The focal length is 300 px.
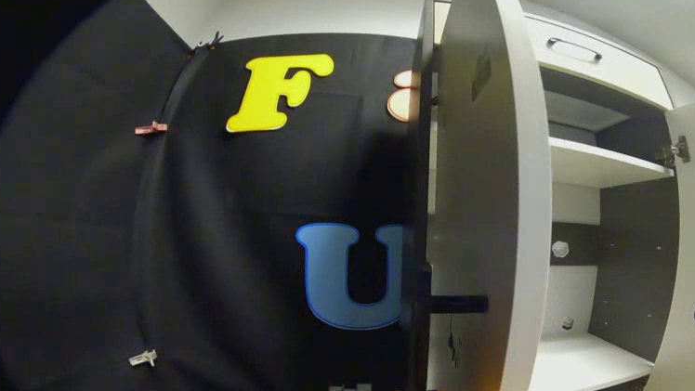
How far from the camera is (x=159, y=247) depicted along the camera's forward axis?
0.64m

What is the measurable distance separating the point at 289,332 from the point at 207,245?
286 millimetres

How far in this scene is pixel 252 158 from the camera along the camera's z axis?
64.4 centimetres

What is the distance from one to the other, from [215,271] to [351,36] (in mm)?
706

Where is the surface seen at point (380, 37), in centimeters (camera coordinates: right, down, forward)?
(5.2, -45.9, 65.5)

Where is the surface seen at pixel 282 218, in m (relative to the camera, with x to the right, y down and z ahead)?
(-0.136, 0.050, 0.612)

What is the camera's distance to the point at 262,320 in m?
0.58

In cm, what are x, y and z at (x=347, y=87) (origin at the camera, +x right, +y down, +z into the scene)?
(-1.3, -28.0, 64.2)

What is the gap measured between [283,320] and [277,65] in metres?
0.67

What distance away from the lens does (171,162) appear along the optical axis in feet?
2.17

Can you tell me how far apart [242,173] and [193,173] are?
140 mm

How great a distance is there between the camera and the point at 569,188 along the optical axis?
525 mm

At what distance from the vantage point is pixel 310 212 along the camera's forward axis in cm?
60.8

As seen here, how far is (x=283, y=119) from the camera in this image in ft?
2.11

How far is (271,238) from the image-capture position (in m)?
0.61

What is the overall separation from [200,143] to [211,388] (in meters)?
0.70

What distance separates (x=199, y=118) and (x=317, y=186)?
395mm

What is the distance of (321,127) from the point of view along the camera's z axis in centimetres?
63.4
